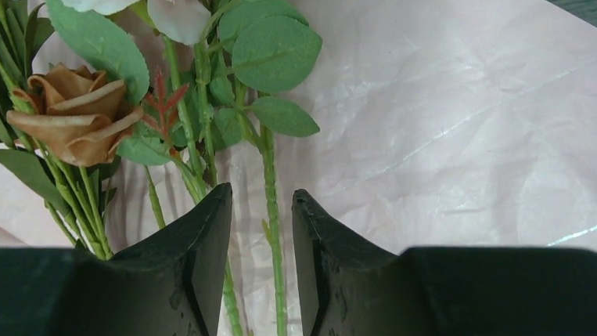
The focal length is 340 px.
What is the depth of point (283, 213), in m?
0.181
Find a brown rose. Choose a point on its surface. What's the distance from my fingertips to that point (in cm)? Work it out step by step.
Where the fingertips would meet: at (260, 195), depth ~ 14.9 cm
Brown rose: at (84, 118), depth ~ 11.9 cm
Ahead = object depth - fingertip depth = 11.9 - 14.9 = -3.0 cm
Right of the fingertips ~ -6.2 cm
Down from the fingertips ~ -3.0 cm
Distance = sqrt(ahead**2 + right**2 + down**2) = sqrt((-3.0)**2 + (-6.2)**2 + (-3.0)**2) = 7.5 cm
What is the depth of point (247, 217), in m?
0.186
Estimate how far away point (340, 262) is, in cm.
6.5
